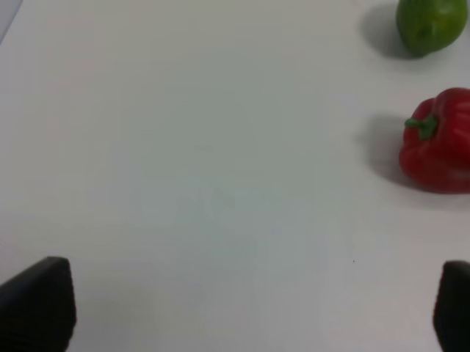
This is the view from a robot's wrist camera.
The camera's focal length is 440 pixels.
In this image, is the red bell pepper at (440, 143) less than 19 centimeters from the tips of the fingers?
No.
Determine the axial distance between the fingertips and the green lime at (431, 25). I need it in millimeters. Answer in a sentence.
Along the gripper's pointing direction, the green lime at (431, 25) lies ahead of the fingertips by 337 millimeters.
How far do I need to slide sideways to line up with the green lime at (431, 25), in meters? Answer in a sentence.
The lateral shift required before the jaws line up with the green lime at (431, 25) is 0.177 meters right.
